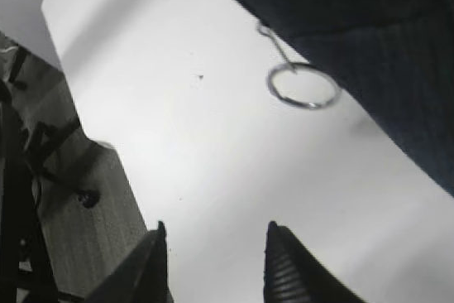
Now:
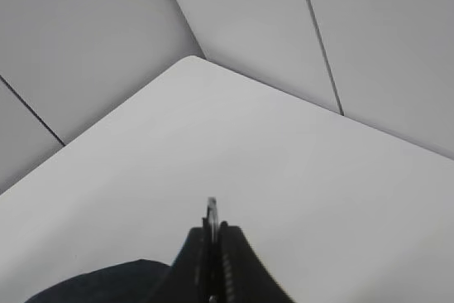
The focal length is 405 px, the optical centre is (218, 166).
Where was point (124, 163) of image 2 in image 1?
out of view
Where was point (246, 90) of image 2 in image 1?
out of view
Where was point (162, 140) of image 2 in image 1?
out of view
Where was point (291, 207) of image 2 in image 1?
out of view
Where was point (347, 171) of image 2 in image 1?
out of view
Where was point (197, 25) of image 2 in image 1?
out of view
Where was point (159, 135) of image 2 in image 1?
out of view
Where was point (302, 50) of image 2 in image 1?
out of view
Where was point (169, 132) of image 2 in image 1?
out of view
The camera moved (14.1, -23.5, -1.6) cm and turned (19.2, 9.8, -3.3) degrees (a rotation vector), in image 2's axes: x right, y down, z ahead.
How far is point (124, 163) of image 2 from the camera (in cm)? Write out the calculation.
Match in image 1: out of view, so can't triangulate
Depth by eye ≈ 63.0 cm
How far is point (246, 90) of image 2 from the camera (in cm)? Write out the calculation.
Match in image 1: out of view, so can't triangulate
Depth by eye ≈ 61.6 cm
